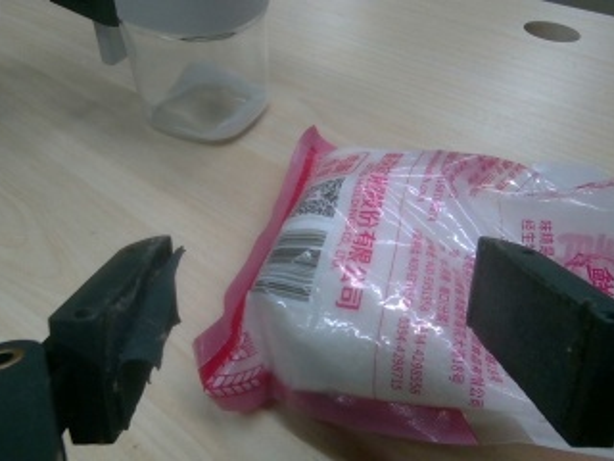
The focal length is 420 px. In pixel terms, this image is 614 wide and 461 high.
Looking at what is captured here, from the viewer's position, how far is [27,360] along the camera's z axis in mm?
59

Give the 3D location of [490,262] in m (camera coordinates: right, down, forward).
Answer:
(0.040, 0.007, 0.094)

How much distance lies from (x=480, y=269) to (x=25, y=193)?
0.770 ft

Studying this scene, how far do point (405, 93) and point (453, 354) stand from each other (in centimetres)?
23.7

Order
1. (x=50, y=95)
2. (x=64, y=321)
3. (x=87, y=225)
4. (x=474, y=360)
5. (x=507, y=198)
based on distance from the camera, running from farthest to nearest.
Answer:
(x=50, y=95) → (x=87, y=225) → (x=507, y=198) → (x=474, y=360) → (x=64, y=321)

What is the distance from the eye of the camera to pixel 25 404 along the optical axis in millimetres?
51

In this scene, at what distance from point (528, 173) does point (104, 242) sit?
19.6 cm

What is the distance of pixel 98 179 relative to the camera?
0.23 meters

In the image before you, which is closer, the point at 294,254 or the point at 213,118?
the point at 294,254

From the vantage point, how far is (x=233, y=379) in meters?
0.14

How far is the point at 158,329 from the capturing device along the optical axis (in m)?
0.08

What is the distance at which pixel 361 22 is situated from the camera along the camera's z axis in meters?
0.40

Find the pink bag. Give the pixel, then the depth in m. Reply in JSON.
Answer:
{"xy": [453, 289], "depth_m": 0.136}

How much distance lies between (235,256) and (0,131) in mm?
192

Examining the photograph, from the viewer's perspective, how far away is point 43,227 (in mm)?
206

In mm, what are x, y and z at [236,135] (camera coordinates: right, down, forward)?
(-45, -61, 267)

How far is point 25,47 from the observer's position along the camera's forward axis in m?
0.34

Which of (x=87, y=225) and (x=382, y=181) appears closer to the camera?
(x=382, y=181)
